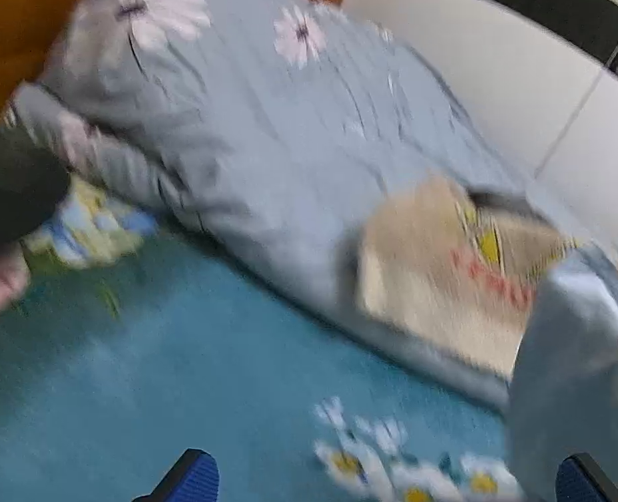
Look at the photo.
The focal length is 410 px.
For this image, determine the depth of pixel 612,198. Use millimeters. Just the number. 1290
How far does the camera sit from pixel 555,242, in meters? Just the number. 0.40
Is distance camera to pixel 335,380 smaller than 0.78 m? Yes.
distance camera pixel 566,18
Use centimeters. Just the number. 115
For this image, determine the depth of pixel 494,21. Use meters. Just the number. 1.30
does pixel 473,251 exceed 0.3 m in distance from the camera Yes.
